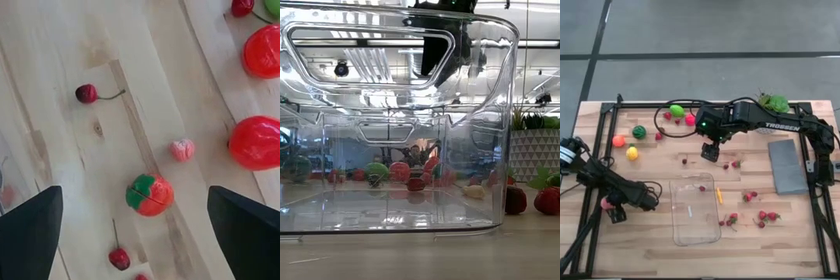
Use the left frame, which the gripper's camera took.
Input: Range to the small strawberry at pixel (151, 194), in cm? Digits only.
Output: 26.2
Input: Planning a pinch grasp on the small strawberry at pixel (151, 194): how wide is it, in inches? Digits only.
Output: 1.6
